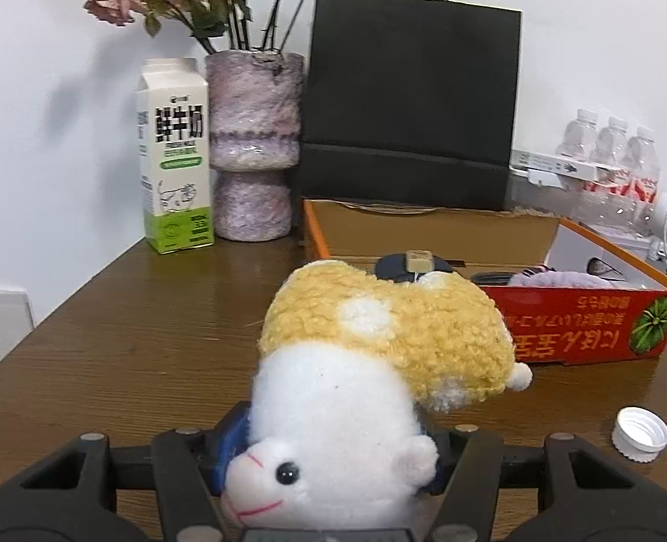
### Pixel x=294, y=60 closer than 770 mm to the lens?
Yes.

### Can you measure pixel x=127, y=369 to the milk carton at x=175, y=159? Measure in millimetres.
274

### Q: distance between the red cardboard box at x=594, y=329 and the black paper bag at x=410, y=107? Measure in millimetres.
324

